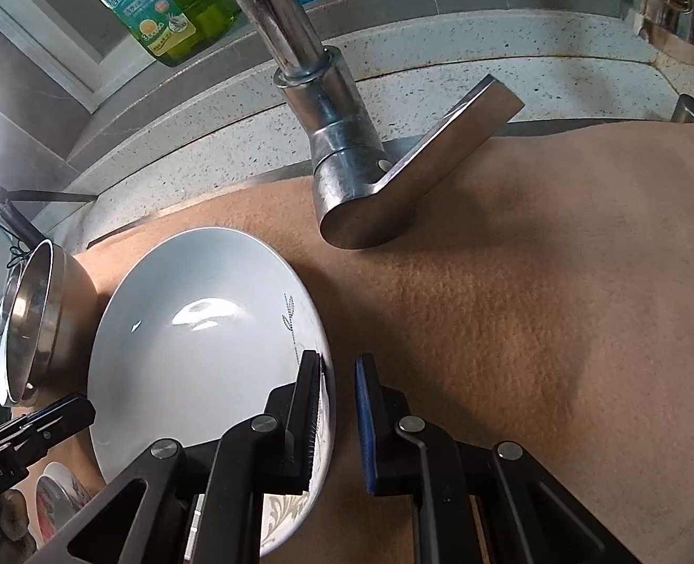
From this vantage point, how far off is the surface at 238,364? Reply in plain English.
I'd say 157 millimeters.

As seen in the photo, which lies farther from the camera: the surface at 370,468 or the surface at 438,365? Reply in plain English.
The surface at 438,365, it's more distant.

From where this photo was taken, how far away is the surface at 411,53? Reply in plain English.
I'd say 230 millimeters.

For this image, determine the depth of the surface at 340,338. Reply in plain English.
About 147 millimeters from the camera.

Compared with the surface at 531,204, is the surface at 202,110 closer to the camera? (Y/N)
N

